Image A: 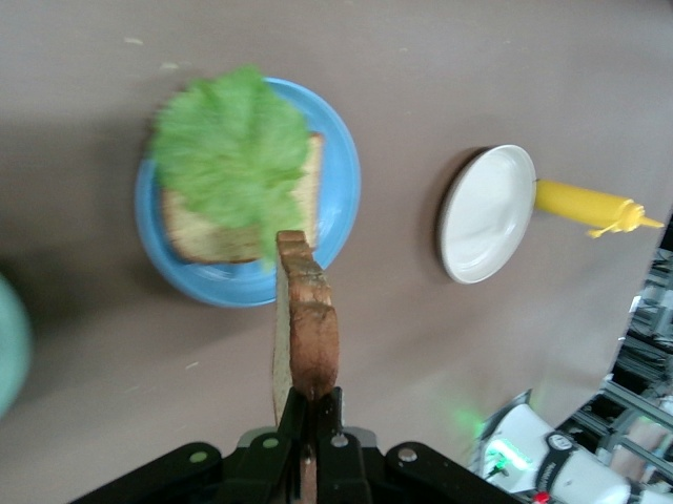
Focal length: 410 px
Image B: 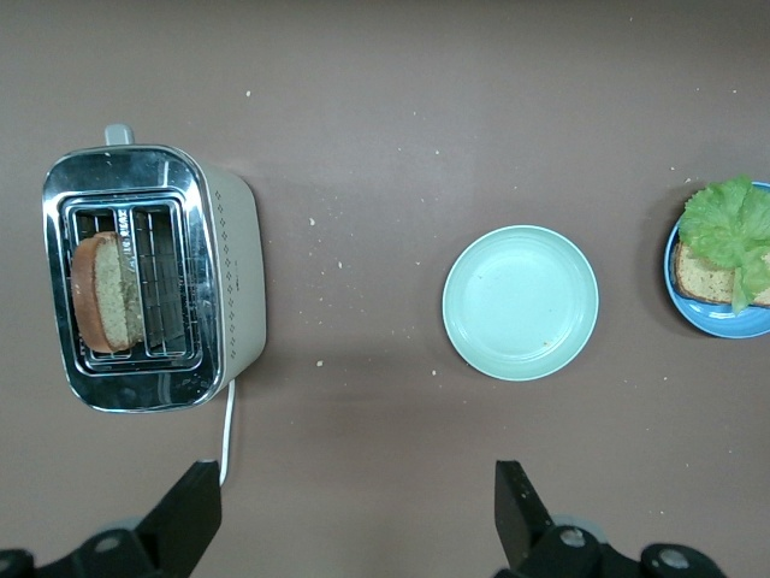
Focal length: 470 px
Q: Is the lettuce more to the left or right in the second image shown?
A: right
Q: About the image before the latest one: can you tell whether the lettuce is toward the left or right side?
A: left
